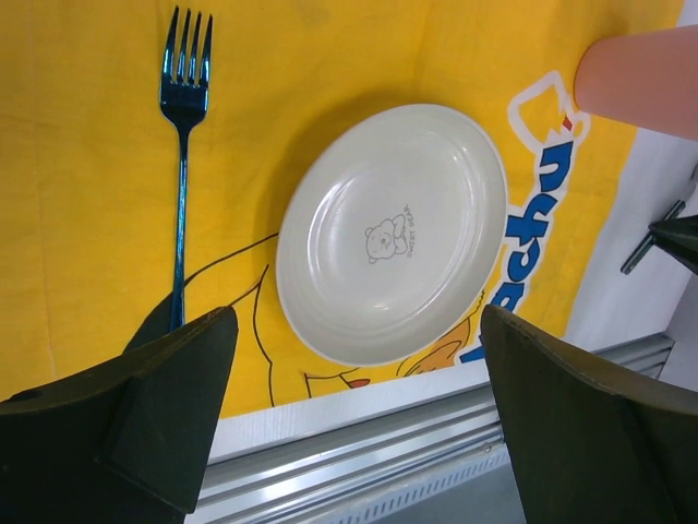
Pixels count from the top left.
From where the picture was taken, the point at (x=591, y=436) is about 8 centimetres away.
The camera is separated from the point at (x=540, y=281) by 45 centimetres.
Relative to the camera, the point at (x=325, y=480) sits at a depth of 41 centimetres.
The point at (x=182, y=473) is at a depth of 11 centimetres.
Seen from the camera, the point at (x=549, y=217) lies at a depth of 42 centimetres.
